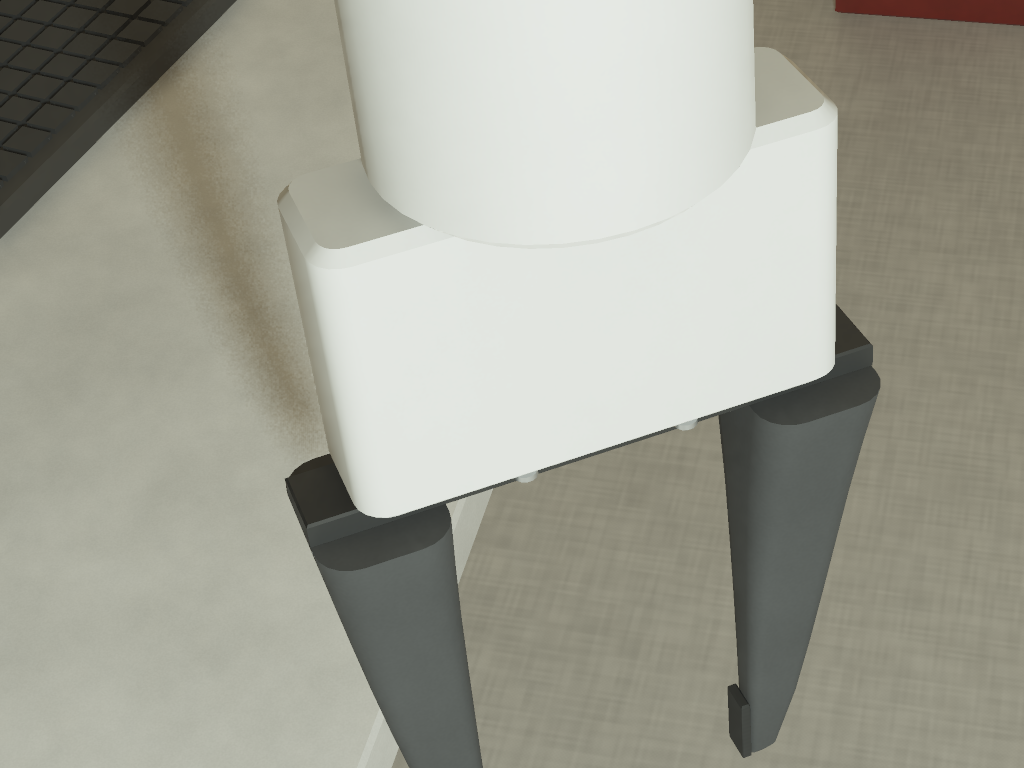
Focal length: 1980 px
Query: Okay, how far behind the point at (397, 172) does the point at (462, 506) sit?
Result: 16.1in
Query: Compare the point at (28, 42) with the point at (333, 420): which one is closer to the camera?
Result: The point at (333, 420)
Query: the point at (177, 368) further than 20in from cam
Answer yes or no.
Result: Yes
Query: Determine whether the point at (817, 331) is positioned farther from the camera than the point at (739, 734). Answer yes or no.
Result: No
